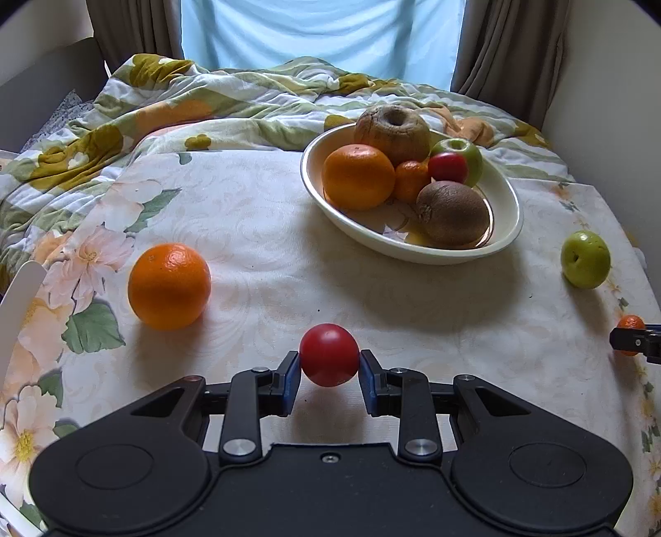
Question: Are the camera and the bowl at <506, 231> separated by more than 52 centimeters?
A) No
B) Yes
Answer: A

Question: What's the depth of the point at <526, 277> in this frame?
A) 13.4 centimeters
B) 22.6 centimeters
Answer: B

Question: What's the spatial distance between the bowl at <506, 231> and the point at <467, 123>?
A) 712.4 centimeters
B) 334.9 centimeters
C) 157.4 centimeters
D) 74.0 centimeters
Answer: D

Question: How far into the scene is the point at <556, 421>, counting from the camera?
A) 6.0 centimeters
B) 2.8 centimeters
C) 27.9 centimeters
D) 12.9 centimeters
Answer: A

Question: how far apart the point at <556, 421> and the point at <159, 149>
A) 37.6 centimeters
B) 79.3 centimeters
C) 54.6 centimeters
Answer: B

